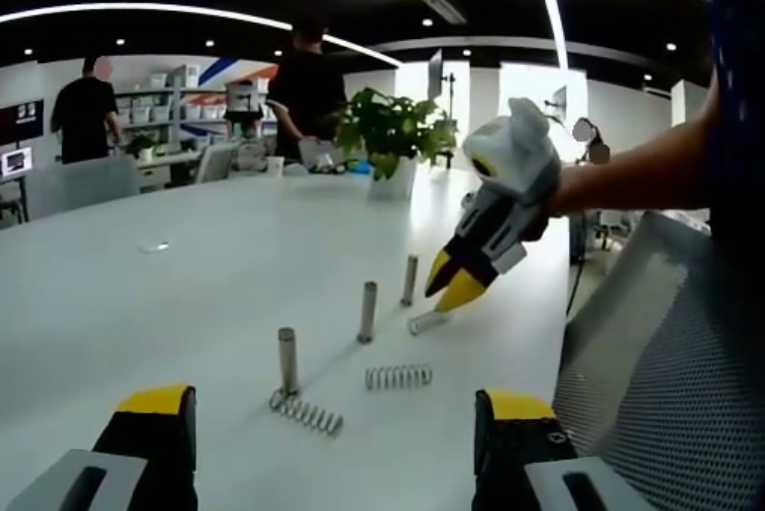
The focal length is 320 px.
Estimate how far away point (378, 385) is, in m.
0.236
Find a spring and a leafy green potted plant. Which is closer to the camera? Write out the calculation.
Spring: pixel (294, 409), depth ≈ 20.9 cm
Leafy green potted plant: pixel (398, 130), depth ≈ 83.1 cm
Compare the depths: 20.9 < 83.1
Closer: spring
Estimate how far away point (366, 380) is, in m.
0.242
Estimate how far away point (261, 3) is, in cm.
355.1
